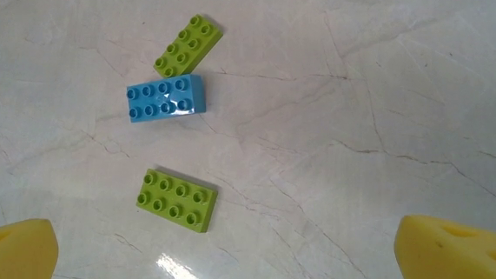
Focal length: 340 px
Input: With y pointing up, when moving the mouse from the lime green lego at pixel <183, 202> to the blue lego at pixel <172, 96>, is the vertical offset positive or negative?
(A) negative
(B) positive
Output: (B)
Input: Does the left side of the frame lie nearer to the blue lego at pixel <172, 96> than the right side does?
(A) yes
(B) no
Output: (A)
